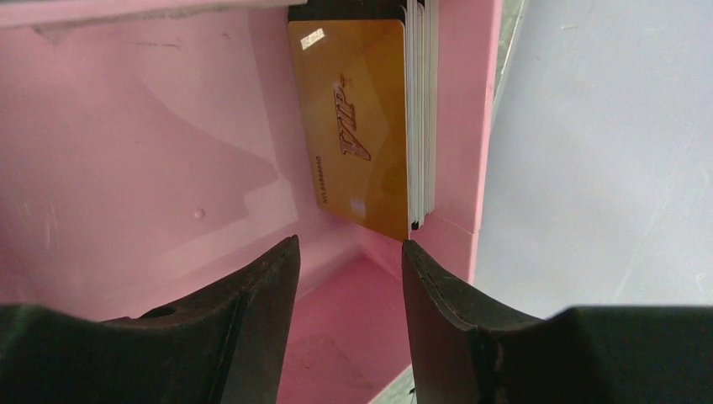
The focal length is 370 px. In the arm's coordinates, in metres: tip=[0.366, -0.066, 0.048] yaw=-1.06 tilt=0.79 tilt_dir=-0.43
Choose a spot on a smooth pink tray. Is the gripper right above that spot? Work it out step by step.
Smooth pink tray: pixel (127, 167)
Going straight down, the gripper lands at: (298, 211)
Gap right in the picture ≈ -0.064 m
Gap up in the picture ≈ 0.038 m
Picture right, in the arm's axes = (cos(yaw), sin(yaw)) = (cos(-1.06), sin(-1.06)) = (0.489, -0.872)
Picture up, in the arm's axes = (-sin(yaw), cos(yaw)) = (0.872, 0.489)
Move = gap right × picture right + gap up × picture up = -0.064 × (0.489, -0.872) + 0.038 × (0.872, 0.489) = (0.002, 0.074) m
Goal = tip + move = (0.366, -0.066) + (0.002, 0.074) = (0.368, 0.008) m
Distance to move = √(0.002² + 0.074²) = 0.074 m
Lined up (within 0.02 m)? 0.074 ≥ 0.02, so no
